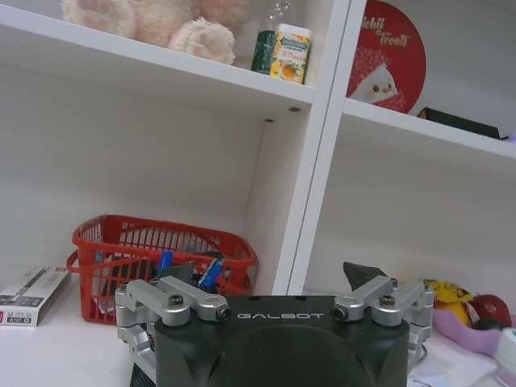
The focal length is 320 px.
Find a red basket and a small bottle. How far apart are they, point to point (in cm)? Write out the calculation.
Red basket: pixel (118, 247), depth ≈ 38.8 cm
Small bottle: pixel (272, 14), depth ≈ 43.2 cm
Offset across the image ≈ 36.8 cm
Depth offset = 43.2 − 38.8 = 4.4 cm
Total distance = √(offset across the image² + depth offset²) = √(36.8² + 4.4²) = 37.1 cm
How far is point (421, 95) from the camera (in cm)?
64.7
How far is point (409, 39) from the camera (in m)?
0.543
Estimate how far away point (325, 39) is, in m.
0.355
